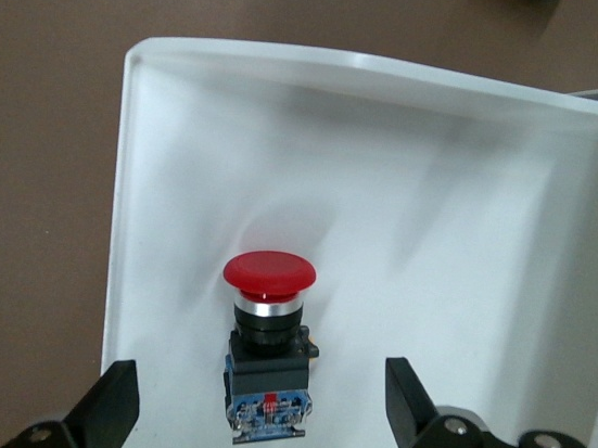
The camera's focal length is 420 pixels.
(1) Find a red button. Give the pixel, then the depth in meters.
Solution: (x=268, y=343), 0.17 m
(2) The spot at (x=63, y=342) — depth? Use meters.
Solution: 0.33
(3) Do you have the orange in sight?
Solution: no
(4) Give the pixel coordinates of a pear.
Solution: pear not found
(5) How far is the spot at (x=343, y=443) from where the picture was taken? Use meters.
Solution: 0.23
